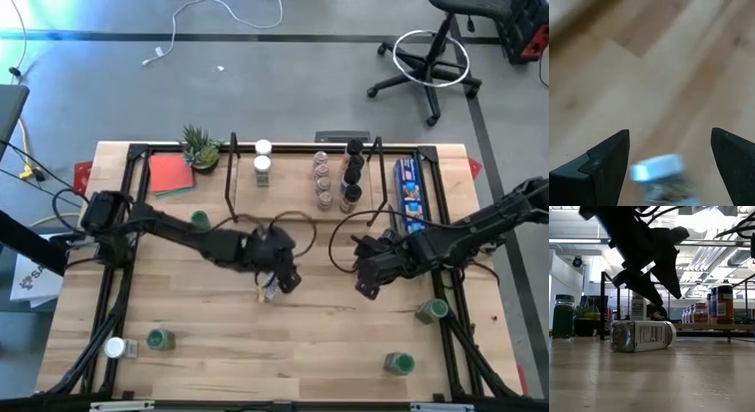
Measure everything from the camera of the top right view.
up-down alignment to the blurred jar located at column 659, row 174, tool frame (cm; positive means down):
+7
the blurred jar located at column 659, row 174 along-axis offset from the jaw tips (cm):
4
